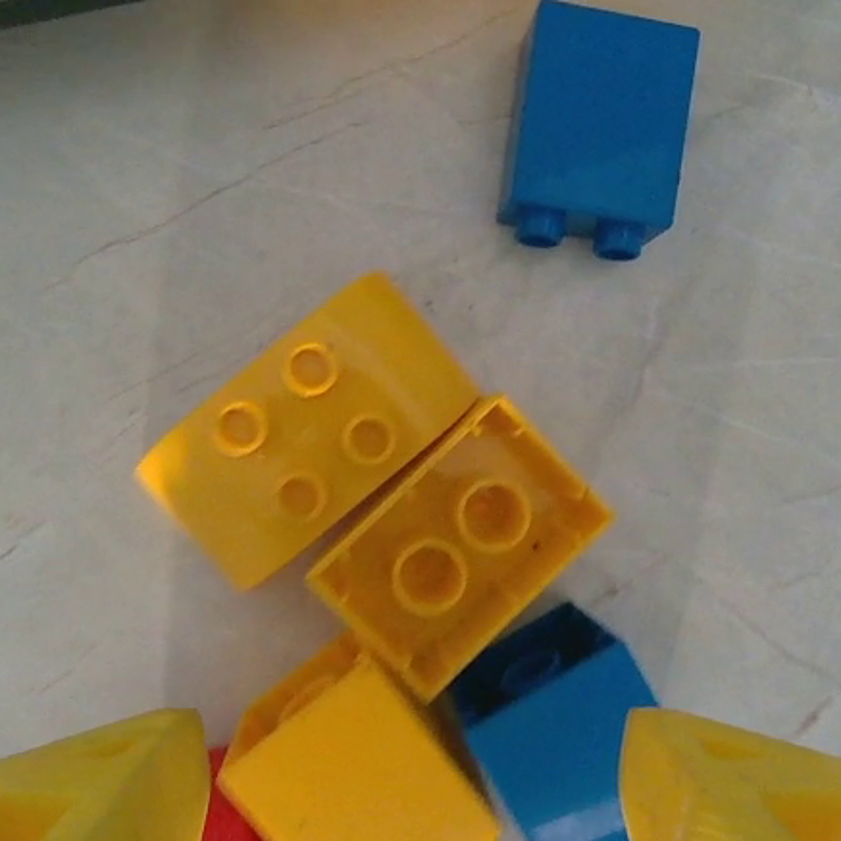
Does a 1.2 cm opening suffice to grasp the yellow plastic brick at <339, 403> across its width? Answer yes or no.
no
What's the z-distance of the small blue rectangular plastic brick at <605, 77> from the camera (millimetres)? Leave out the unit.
140
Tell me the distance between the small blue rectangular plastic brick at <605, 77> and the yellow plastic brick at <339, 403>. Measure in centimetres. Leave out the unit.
7.9
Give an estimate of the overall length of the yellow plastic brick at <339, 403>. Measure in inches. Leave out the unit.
2.3
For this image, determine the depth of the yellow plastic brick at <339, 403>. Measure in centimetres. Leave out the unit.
13.5
